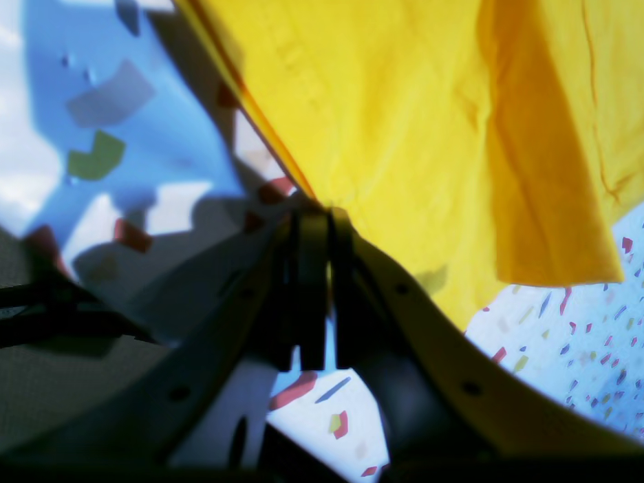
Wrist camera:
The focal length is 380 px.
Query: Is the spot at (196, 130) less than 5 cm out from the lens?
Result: nope
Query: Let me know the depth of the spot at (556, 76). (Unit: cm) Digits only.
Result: 15.5
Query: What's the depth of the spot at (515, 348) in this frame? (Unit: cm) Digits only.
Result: 22.5
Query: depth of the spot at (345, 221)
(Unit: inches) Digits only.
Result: 4.0
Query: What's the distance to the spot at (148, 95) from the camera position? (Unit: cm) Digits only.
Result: 9.2
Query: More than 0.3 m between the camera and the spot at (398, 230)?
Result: nope
